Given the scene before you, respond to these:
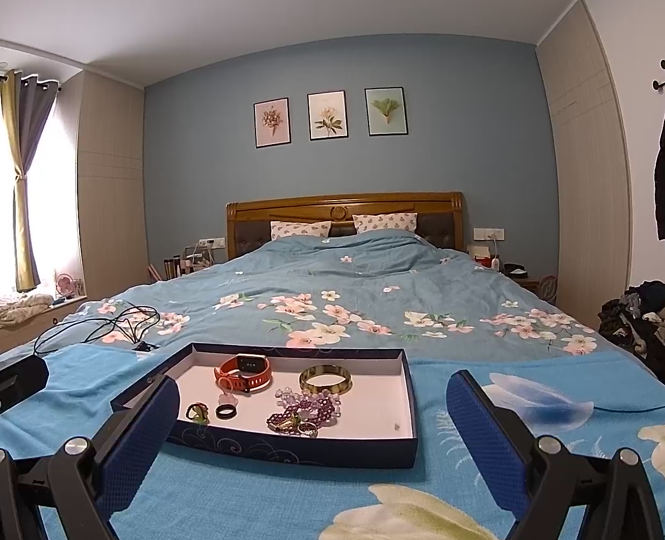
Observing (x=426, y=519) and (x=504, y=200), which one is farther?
(x=504, y=200)

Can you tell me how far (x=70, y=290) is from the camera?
1991mm

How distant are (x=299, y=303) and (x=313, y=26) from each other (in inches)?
89.27

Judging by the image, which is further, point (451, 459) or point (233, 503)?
point (451, 459)

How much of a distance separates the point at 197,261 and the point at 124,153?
1236 mm

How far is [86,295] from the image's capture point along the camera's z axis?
6.707 feet

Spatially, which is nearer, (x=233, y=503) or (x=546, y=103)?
(x=233, y=503)

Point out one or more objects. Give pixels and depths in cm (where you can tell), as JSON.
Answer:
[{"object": "green ring", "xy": [197, 413]}, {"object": "shallow dark blue box", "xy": [299, 442], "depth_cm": 23.3}, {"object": "gold bangle", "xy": [325, 377]}, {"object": "black ring", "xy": [226, 412]}, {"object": "orange watch", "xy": [243, 371]}, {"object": "purple bead bracelet", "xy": [303, 410]}]

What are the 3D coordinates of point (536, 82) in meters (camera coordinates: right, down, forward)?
(1.692, -1.546, 2.004)

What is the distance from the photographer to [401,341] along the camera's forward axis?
689 mm

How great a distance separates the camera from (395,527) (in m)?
0.167

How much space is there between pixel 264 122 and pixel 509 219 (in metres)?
2.050

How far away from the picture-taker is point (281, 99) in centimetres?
238.4

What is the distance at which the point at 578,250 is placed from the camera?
1889 millimetres

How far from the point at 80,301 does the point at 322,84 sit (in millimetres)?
2531

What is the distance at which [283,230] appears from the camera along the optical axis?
2332 millimetres

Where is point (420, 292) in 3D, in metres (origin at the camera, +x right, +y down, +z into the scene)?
(0.320, 0.081, 1.170)

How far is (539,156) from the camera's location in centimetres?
211.6
